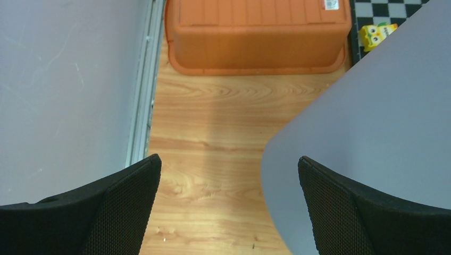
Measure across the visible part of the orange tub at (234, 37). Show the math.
Physical size: about 35.9 cm
Edge pixels: (166, 37), (346, 37)
Size in the image = 346 - 166 = 180 px
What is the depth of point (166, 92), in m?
0.48
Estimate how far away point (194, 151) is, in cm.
45.3
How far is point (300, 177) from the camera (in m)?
0.14
